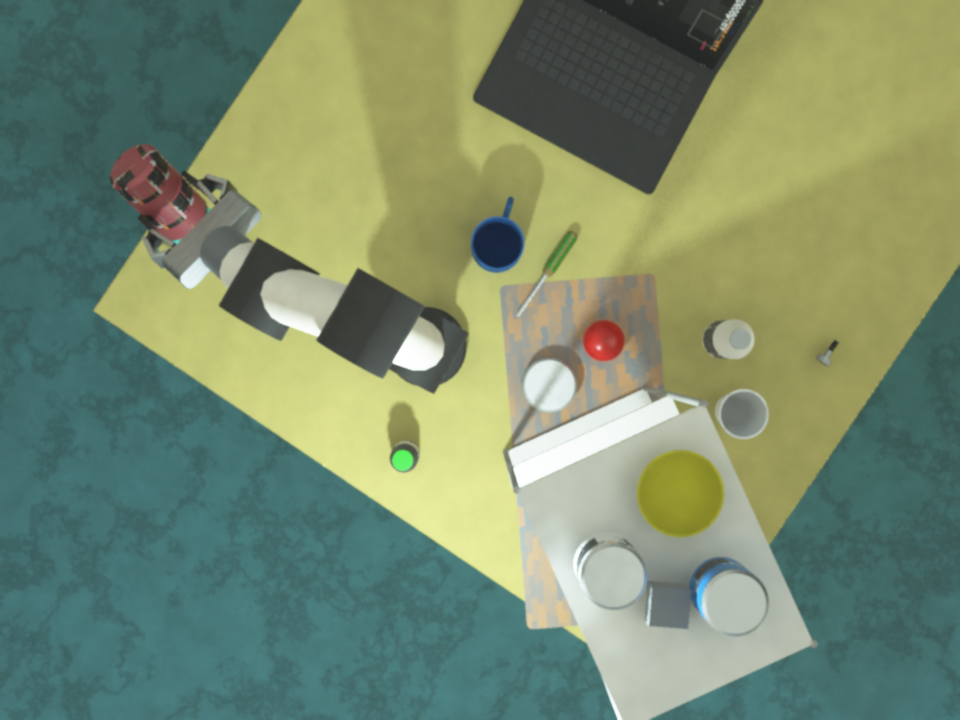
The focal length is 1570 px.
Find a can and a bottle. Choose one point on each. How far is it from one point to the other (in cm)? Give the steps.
Can: pixel (729, 596), depth ≈ 171.8 cm
Bottle: pixel (405, 456), depth ≈ 233.4 cm
Difference across the image ≈ 40.1 cm
Depth difference = 233.4 − 171.8 = 61.6 cm
Total distance = √(difference across the image² + depth difference²) = √(40.1² + 61.6²) = 73.5 cm
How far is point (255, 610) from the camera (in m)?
3.302
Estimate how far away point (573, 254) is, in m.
2.466
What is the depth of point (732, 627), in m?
1.719
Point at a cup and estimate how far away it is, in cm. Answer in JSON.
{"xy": [742, 413], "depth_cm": 246.6}
